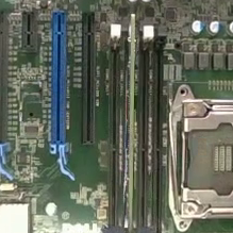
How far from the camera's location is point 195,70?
0.298 m

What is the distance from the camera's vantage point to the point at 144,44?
291mm

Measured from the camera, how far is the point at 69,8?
0.960 feet

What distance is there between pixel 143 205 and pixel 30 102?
107 mm

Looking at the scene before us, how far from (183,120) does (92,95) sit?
66mm

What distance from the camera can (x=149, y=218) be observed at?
0.297 m

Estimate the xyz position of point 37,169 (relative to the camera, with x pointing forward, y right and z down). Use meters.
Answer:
(0.294, -0.055, 0.037)

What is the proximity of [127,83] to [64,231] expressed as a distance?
0.113 m

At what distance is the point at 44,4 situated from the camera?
0.289m

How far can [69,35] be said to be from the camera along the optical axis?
0.961 ft

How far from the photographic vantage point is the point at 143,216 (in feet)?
0.974

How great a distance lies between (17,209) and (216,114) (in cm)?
15.2

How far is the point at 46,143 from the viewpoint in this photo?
0.965 feet

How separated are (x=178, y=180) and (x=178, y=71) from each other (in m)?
0.077

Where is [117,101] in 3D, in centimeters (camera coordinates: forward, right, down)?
(29.5, 0.1, -1.1)

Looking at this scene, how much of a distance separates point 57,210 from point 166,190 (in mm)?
78

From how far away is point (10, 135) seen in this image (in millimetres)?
293

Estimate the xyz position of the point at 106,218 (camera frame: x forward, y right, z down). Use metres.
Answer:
(0.298, -0.007, 0.072)
